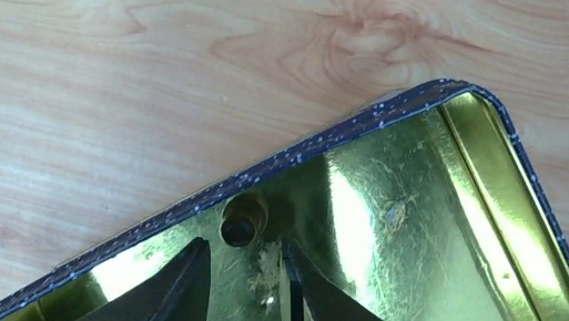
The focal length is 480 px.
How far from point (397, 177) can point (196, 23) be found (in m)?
0.09

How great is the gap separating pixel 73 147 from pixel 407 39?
0.13 m

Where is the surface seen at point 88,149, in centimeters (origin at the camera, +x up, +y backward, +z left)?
(0.4, -17.8, 7.5)

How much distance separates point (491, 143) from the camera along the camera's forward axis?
16.4 cm

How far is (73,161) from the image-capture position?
0.18 m

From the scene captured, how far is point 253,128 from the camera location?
0.18m

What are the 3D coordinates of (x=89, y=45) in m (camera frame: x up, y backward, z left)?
(0.042, -0.174, 0.072)

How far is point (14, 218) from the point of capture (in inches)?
7.13

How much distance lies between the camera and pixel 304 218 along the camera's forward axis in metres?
0.17

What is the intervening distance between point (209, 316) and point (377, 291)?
0.07 m

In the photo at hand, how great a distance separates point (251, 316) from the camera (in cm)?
18.0

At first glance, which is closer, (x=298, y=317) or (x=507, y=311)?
(x=298, y=317)

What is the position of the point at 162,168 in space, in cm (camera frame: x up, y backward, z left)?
(-0.3, -17.8, 4.6)

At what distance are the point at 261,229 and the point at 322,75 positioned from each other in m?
0.06

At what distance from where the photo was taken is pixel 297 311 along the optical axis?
0.09m

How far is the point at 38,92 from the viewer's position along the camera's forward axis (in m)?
0.18

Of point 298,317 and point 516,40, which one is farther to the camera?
point 516,40

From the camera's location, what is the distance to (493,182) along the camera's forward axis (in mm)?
169

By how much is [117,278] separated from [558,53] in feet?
0.59

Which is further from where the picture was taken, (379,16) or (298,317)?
(379,16)

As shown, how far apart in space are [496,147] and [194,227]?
0.11 meters
